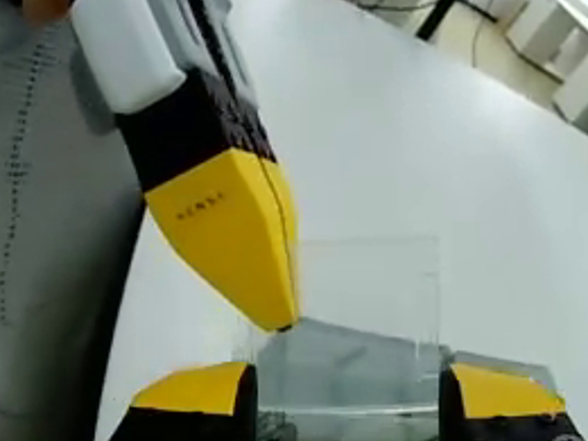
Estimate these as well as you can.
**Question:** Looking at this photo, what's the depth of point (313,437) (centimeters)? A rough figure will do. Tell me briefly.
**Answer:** Point (313,437) is at a depth of 26 centimetres.

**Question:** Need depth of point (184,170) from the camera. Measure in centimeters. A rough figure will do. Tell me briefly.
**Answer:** The range from the camera to point (184,170) is 10 centimetres.

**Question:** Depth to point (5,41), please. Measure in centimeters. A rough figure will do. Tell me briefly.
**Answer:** The range from the camera to point (5,41) is 16 centimetres.

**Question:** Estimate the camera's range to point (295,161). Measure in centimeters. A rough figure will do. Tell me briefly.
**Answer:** The camera sees point (295,161) at a depth of 41 centimetres.

